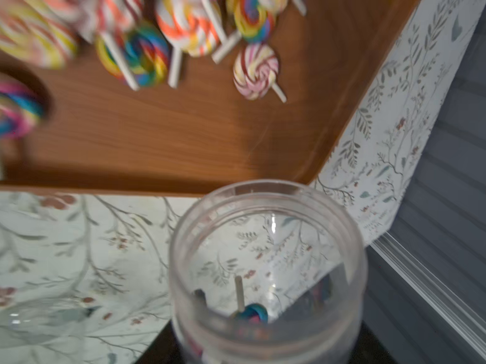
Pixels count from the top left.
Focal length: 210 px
1. Fingertips to the brown tray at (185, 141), what's the distance?
(a) 838 mm
(b) 197 mm
(c) 406 mm
(d) 95 mm
(d)
